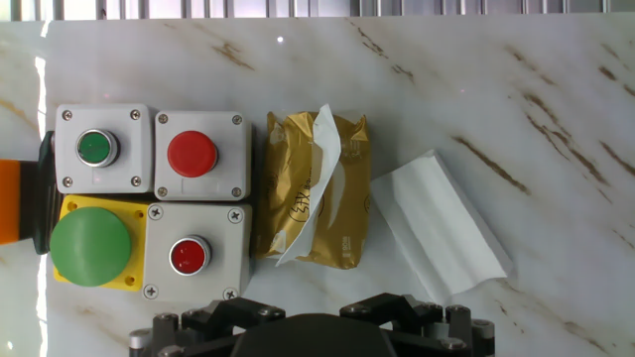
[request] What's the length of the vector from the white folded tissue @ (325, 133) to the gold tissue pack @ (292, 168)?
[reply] 0.058 m
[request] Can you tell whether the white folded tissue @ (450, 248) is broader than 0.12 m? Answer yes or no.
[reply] No
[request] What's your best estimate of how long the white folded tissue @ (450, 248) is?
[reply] 0.128 m
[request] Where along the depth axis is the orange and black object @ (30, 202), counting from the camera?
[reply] 0.394 m
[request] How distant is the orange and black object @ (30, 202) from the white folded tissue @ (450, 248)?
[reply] 0.378 m
